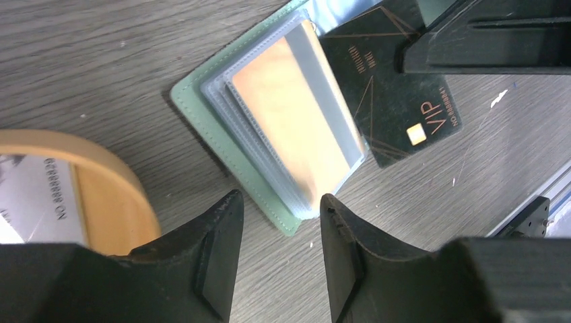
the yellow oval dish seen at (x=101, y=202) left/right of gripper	left
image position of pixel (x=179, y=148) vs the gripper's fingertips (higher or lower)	higher
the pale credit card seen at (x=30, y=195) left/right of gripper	left
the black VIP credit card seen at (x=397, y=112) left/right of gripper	right
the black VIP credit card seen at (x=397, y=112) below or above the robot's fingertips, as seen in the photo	above
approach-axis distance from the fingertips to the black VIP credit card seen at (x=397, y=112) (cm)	5
